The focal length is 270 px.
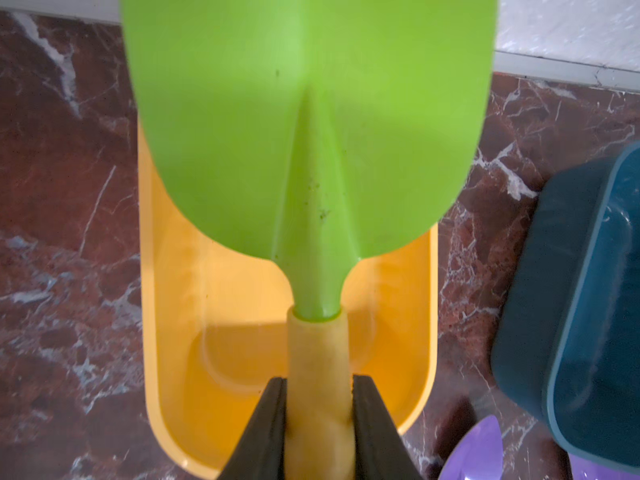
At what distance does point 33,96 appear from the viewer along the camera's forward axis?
0.563 feet

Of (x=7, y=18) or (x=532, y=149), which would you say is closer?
(x=7, y=18)

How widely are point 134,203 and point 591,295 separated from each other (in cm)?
44.3

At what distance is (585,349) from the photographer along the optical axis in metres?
0.291

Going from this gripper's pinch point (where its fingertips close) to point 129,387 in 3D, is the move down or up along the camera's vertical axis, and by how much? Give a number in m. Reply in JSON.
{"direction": "down", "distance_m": 0.046}

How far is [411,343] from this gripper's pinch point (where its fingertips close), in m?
0.108

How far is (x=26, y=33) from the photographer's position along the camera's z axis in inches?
6.69

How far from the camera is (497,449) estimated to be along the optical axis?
0.251 meters

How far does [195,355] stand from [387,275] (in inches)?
5.78

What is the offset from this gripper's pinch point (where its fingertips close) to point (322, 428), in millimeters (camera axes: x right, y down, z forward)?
(0, -6, -27)

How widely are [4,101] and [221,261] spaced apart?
0.528ft

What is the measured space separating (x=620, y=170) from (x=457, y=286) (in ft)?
0.602

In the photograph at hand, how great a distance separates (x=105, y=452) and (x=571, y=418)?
0.411 meters

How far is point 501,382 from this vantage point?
0.811 ft

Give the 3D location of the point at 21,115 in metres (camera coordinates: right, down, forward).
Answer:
(-0.190, -0.074, 0.170)

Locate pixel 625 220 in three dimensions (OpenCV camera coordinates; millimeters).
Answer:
(339, -21, 296)

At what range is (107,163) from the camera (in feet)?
0.598

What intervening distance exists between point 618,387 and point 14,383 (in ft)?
1.712

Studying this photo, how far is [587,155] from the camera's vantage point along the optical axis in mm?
291

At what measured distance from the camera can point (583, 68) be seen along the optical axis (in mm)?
309

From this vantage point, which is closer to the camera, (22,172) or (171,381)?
(171,381)

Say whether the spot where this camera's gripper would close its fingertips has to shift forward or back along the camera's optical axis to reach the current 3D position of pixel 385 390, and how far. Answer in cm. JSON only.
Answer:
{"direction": "forward", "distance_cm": 9.7}

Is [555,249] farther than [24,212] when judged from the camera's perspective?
Yes

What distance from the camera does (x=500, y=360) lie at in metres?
0.246

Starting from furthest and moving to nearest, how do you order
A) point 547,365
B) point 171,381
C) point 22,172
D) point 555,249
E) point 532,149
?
point 532,149 → point 555,249 → point 547,365 → point 22,172 → point 171,381

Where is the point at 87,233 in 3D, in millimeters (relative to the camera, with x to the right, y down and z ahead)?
(-156, -4, 180)

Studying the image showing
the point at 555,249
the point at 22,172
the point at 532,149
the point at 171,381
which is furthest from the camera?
the point at 532,149
